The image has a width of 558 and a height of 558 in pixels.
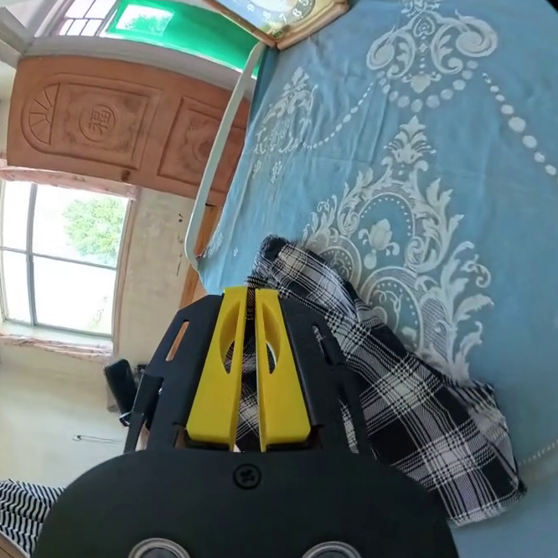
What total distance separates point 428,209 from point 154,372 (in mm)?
227

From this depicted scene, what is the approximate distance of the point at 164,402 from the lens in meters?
0.059

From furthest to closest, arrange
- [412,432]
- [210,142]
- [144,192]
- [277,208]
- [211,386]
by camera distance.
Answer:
1. [144,192]
2. [210,142]
3. [277,208]
4. [412,432]
5. [211,386]

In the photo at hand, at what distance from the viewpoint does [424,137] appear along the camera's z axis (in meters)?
0.188

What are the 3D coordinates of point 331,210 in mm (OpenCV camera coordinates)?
(66, -84, 286)

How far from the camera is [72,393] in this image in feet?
6.788

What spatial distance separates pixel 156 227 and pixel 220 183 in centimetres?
105.1

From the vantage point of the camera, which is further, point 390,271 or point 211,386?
point 390,271

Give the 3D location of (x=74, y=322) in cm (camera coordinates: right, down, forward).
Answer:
(-260.3, 51.2, 225.1)

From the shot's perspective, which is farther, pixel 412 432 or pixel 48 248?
pixel 48 248

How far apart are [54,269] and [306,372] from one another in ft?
10.264

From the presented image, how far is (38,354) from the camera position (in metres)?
1.838

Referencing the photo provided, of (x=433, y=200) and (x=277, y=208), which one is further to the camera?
(x=277, y=208)

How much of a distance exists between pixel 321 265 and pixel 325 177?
13.1cm

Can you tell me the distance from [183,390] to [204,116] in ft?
5.136

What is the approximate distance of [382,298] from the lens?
8.17 inches

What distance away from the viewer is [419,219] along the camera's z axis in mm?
189

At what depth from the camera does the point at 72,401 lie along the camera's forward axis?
1.983 m

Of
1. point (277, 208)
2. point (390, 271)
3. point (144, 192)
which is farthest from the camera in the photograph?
point (144, 192)

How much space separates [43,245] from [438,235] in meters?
3.097

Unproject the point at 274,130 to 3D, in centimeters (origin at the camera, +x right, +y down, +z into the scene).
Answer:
(-0.2, -32.2, 46.0)

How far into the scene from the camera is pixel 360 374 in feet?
0.647

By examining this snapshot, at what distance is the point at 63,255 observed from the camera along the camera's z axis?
74.86 inches
